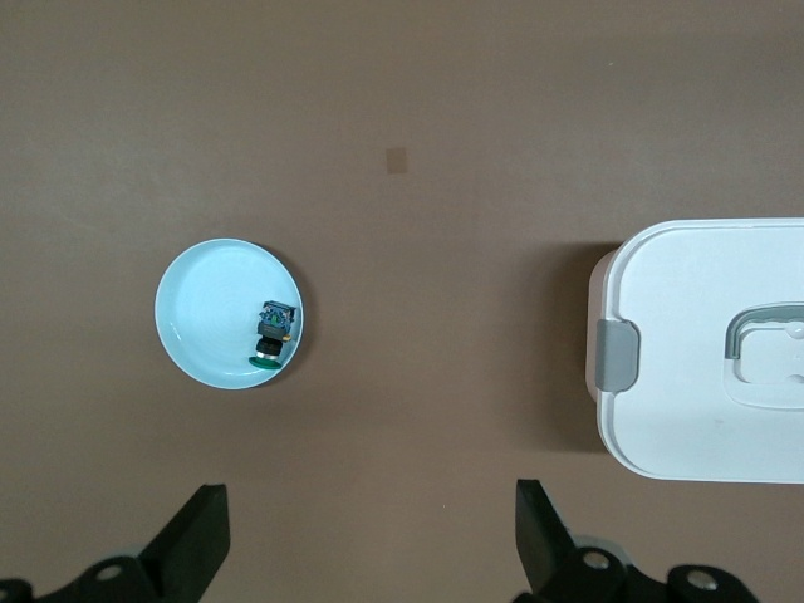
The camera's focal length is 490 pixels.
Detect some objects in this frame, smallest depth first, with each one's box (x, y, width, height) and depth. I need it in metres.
white storage box: [587, 219, 217, 263], 0.426 m
small toy figure: [249, 302, 47, 67], 0.578 m
light blue plate: [155, 239, 149, 150], 0.607 m

